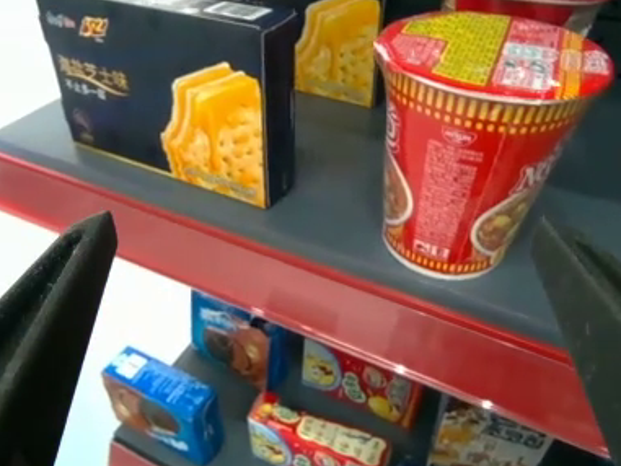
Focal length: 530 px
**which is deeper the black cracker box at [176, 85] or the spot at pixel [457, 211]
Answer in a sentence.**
The black cracker box at [176, 85] is more distant.

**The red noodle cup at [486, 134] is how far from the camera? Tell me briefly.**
Roughly 21.2 centimetres.

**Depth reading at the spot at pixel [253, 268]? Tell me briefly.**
Close to 30.6 centimetres.

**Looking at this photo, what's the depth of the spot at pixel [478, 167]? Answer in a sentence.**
That's 22.4 centimetres.

